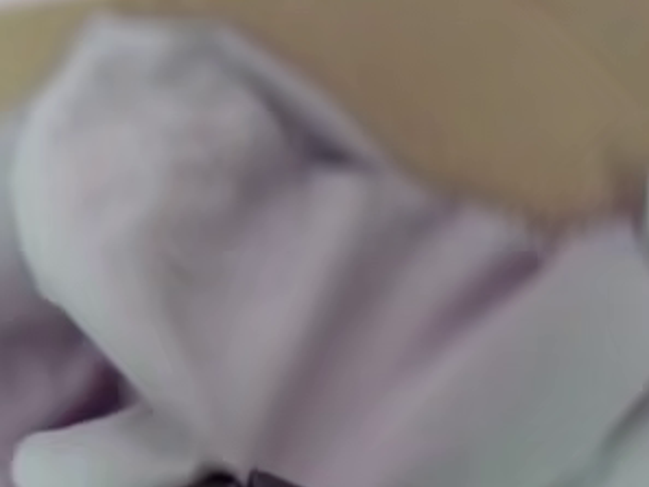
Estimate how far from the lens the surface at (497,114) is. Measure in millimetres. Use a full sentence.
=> Measured from the camera, the surface at (497,114) is 481 millimetres away.
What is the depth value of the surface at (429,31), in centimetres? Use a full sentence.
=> In camera coordinates, the surface at (429,31) has a depth of 50.3 centimetres.
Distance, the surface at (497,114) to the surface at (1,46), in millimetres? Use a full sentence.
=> A string stretched from the surface at (497,114) to the surface at (1,46) would measure 308 millimetres.
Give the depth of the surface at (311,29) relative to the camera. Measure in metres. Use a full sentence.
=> Along the camera's viewing axis, the surface at (311,29) is 0.468 metres out.
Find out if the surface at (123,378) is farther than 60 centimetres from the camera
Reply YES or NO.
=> NO
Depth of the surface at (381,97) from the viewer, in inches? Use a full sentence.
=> The surface at (381,97) has a depth from the camera of 17.9 inches.
